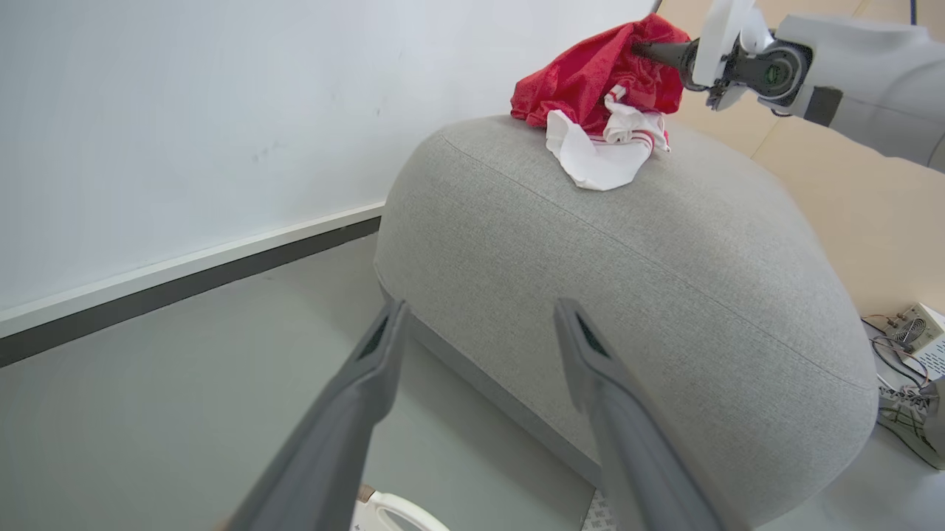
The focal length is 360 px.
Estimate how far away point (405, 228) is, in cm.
44.2
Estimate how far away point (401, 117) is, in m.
0.664
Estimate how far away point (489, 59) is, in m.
0.763
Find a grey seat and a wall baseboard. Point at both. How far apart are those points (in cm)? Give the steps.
Grey seat: at (664, 280), depth ≈ 32.3 cm
Wall baseboard: at (185, 273), depth ≈ 48.7 cm
Gap across the image ≈ 57.0 cm
Depth gap = 48.7 − 32.3 = 16.4 cm
Straight-line distance = √(gap across the image² + depth gap²) = √(57.0² + 16.4²) = 59.3 cm
